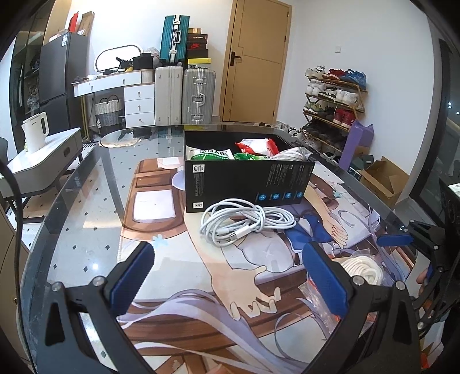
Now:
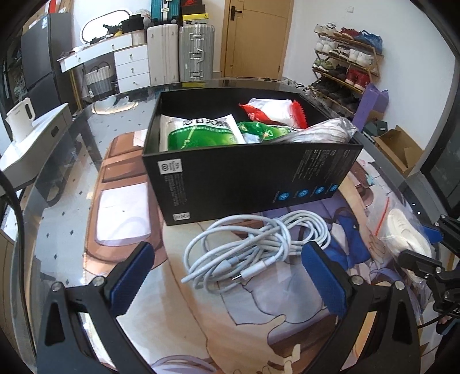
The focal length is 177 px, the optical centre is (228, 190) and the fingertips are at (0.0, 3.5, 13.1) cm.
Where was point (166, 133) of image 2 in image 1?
[189, 157]
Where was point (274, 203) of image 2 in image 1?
[256, 202]
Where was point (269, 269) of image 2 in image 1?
[253, 237]
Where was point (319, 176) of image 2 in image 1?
[285, 184]
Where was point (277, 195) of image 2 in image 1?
[257, 196]
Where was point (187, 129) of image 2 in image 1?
[202, 155]
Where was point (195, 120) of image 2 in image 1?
[207, 150]
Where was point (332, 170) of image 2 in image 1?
[294, 180]
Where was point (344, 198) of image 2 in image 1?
[310, 204]
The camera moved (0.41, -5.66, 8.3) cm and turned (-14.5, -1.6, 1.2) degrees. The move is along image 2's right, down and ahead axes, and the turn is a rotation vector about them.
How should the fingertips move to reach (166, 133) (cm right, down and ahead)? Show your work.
In image 1: (189, 157)
Lens distortion: too large to triangulate
Estimated depth ≈ 14.3 cm
Right of the camera ≈ -5.4 cm
Down from the camera ≈ -5.0 cm
From the fingertips = (right, down, depth) - fingertips = (-5.4, -5.0, 14.3) - (0.0, 3.5, 13.1) = (-5.4, -8.5, 1.2) cm
Between the fingers? no
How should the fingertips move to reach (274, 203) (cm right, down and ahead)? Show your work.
In image 1: (256, 202)
Lens distortion: small
Without the rotation = (256, 202) rotated by (14.5, 1.6, -1.2) degrees = (261, 156)
Disparity in y = 156 - 203 = -47 px
Pixels from centre = 156 - 190 = -34 px
Depth = (focal length × move down - pixels from centre × move ahead) / disparity = (177 × (-5.66) - (-34) × 8.3) / (-47) = (-1001.82 - (-282.2)) / (-47) = -719.62 / (-47) = 15.3 cm
Right of the camera = (x - centre x) × depth / focal length = (274 - 228) × 15.3 / 177 = 4.0 cm
Down from the camera = (y - centre y) × depth / focal length = (203 - 190) × 15.3 / 177 = 1.1 cm
From the fingertips = (right, down, depth) - fingertips = (4.0, 1.1, 15.3) - (0.0, 3.5, 13.1) = (4.0, -2.4, 2.2) cm
Between the fingers? no
